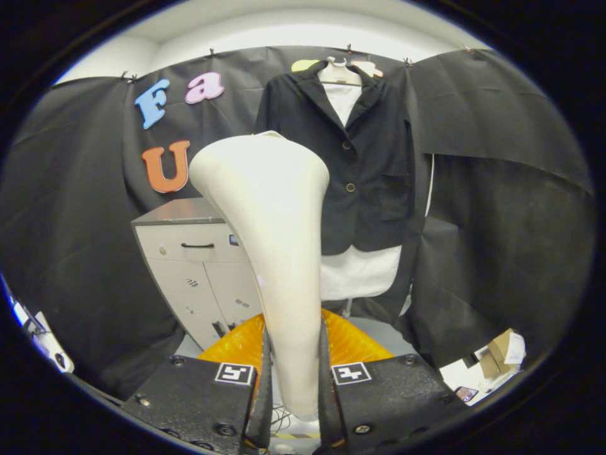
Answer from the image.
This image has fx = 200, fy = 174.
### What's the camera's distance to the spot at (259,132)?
Roughly 20.2 inches from the viewpoint.

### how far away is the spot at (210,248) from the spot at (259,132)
Approximately 16.4 inches.

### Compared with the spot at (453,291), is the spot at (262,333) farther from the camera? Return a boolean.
false

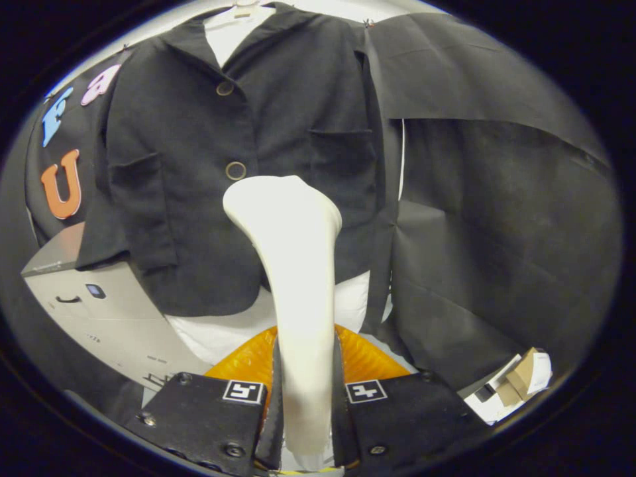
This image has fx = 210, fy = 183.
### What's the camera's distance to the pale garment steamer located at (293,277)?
Roughly 4.8 inches from the viewpoint.

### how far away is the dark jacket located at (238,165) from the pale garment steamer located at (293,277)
Approximately 6.9 inches.

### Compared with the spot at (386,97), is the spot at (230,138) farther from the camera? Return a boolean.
false

